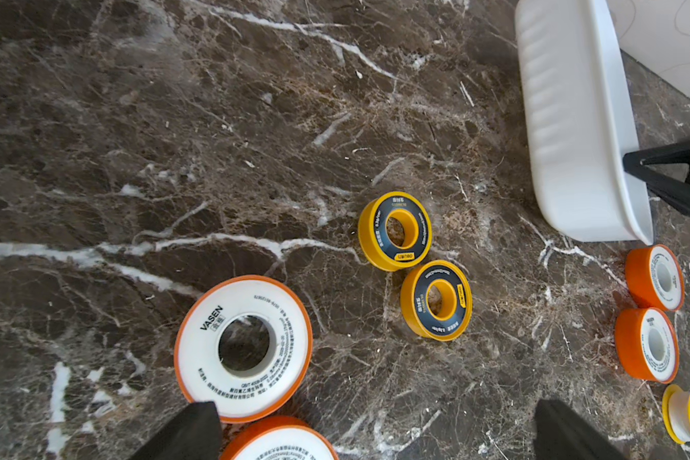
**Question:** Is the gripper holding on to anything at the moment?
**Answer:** No, its dark fingers are spread apart with nothing gripped between them.

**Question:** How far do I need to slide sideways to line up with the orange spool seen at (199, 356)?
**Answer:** The side offset from the fingertips to the orange spool seen at (199, 356) works out to 9.2 centimeters left.

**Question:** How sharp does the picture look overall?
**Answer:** Mostly sharp, with blurry gripper fingers

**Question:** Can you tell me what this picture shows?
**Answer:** Several round tape rolls in orange, white, yellow and dark blue lie on a dark marbled surface, with a white ribbed container and a black object at the right.

